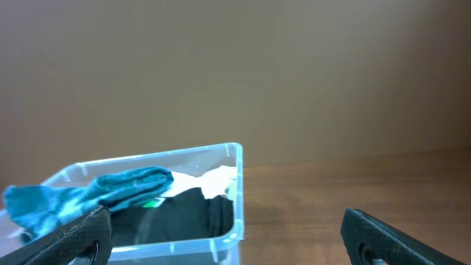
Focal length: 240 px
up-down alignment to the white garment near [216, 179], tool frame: 7.2 inches down
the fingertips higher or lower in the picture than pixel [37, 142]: lower
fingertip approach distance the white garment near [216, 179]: 11.0 inches
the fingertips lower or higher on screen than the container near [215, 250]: higher
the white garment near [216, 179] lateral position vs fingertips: 1.2 inches left
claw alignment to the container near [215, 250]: 0.8 inches left and 5.6 inches down
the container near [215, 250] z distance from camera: 9.6 inches
